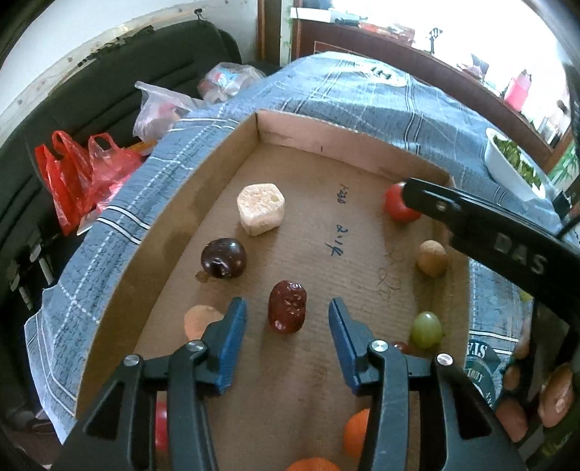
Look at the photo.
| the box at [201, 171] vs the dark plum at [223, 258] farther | The box |
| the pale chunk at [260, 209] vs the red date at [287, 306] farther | The pale chunk |
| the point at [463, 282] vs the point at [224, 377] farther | The point at [463, 282] |
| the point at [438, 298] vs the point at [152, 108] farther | The point at [152, 108] |
